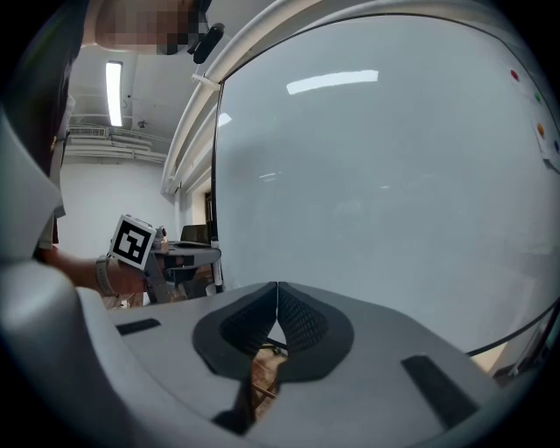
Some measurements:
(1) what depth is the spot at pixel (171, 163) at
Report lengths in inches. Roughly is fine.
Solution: Estimated at 53 in.
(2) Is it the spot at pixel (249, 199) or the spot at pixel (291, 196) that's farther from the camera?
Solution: The spot at pixel (249, 199), it's more distant.
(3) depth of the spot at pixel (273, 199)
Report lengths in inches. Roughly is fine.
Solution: Approximately 10 in.
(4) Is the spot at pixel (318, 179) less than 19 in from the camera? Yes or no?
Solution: yes
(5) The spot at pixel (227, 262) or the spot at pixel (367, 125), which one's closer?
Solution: The spot at pixel (367, 125) is nearer.
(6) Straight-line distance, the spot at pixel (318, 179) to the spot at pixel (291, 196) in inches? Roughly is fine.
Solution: Estimated: 2 in.
